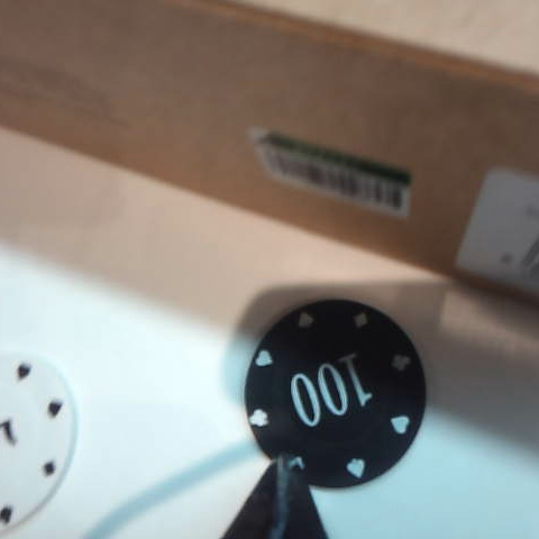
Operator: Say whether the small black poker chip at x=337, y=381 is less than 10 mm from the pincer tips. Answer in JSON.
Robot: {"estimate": false}
